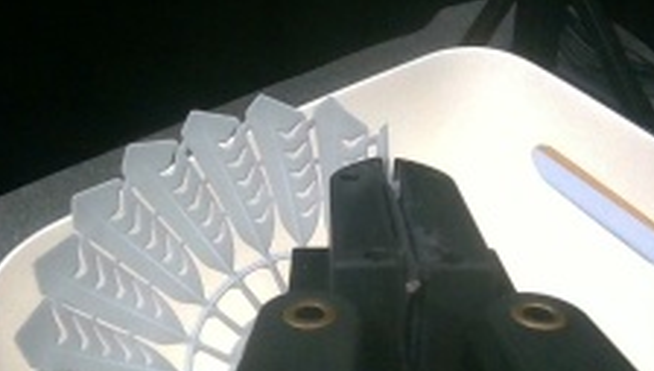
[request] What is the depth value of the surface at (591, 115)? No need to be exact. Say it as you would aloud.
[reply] twenty-eight centimetres
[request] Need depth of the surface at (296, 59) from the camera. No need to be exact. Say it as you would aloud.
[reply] one hundred forty-three centimetres
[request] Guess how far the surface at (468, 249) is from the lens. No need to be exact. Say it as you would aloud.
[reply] eight centimetres
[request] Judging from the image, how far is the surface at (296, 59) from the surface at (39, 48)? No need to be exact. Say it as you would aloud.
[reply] fifty-four centimetres
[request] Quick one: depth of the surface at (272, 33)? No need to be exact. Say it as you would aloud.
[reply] one hundred thirty-six centimetres
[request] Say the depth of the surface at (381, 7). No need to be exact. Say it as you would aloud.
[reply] one hundred forty-four centimetres
